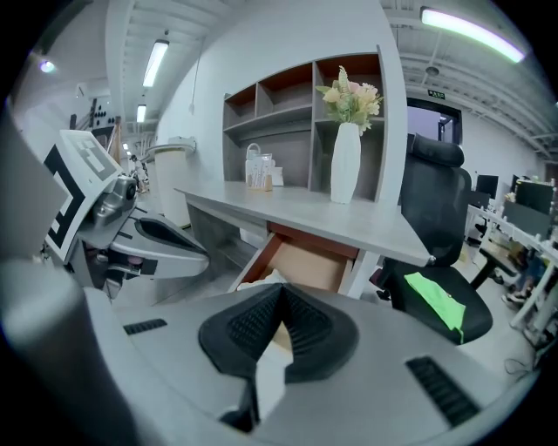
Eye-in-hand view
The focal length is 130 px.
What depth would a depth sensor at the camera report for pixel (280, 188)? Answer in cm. 56.9 centimetres
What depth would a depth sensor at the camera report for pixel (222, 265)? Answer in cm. 99.8 centimetres
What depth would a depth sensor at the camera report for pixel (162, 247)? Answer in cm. 9.9 centimetres
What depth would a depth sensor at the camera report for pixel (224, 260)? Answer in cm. 99.4 centimetres
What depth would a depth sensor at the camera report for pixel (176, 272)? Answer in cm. 10.3 centimetres
